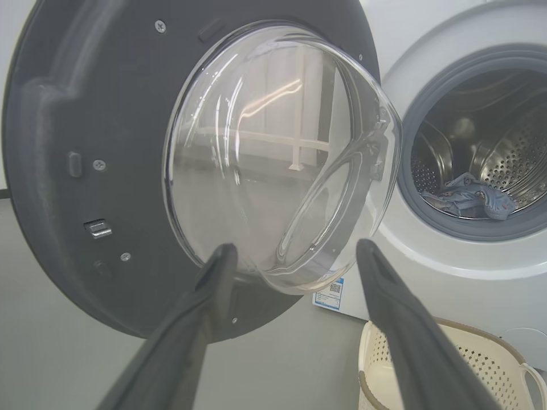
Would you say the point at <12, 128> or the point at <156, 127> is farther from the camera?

point at <156, 127>

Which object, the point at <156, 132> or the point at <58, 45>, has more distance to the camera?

point at <156, 132>

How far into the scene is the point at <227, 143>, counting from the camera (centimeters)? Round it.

26

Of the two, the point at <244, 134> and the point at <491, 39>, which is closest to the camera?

point at <244, 134>

